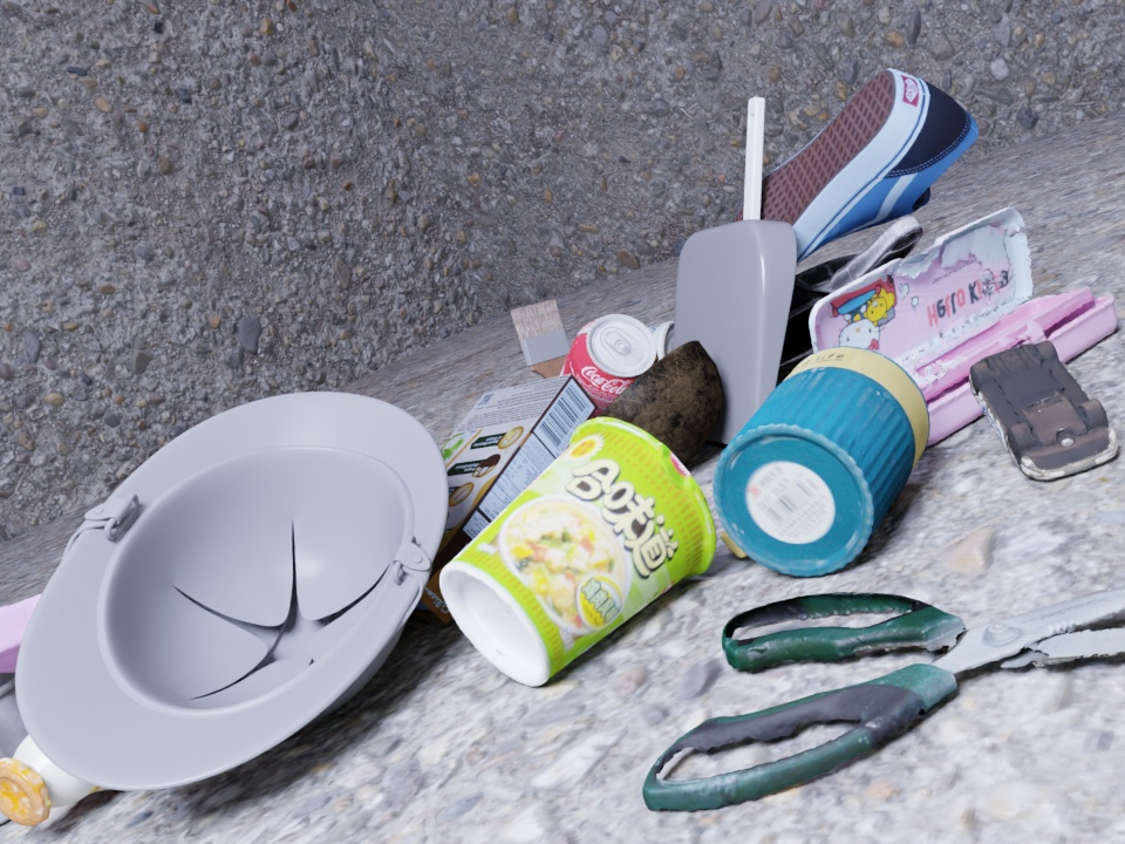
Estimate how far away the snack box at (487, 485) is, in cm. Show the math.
Edges: (573, 380), (419, 605)
Physical size ≈ 18.0 cm
Size in the image = √((573 - 419)² + (605 - 380)²) = 273 px
Focal length ≈ 1080 px
Depth = focal length · physical size / size in the image = 1080 · 18.0 / 273 = 71.2 cm
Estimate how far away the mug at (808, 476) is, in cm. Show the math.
Edges: (885, 355), (753, 560)
Physical size ≈ 12.3 cm
Size in the image = √((885 - 753)² + (560 - 355)²) = 244 px
Depth = focal length · physical size / size in the image = 1080 · 12.3 / 244 = 54.4 cm
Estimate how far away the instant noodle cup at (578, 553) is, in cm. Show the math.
Edges: (484, 657), (680, 461)
Physical size ≈ 13.5 cm
Size in the image = √((680 - 484)² + (657 - 461)²) = 277 px
Depth = focal length · physical size / size in the image = 1080 · 13.5 / 277 = 52.6 cm
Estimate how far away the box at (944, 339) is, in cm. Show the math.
Edges: (816, 351), (1023, 221)
Physical size ≈ 15.5 cm
Size in the image = √((1023 - 816)² + (351 - 221)²) = 244 px
Depth = focal length · physical size / size in the image = 1080 · 15.5 / 244 = 68.6 cm
